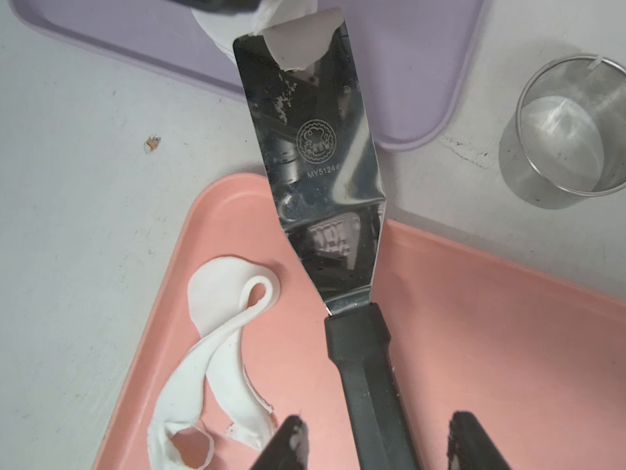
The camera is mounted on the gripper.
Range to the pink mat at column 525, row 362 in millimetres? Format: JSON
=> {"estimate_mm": 175}
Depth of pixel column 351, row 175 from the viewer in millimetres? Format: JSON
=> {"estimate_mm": 161}
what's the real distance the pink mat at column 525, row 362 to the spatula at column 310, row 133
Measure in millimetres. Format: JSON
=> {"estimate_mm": 167}
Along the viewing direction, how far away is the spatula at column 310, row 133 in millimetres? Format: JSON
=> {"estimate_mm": 164}
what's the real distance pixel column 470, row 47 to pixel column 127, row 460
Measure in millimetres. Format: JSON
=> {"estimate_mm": 314}
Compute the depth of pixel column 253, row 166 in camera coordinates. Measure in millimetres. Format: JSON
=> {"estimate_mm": 216}
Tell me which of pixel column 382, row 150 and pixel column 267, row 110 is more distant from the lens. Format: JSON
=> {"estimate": "pixel column 382, row 150"}
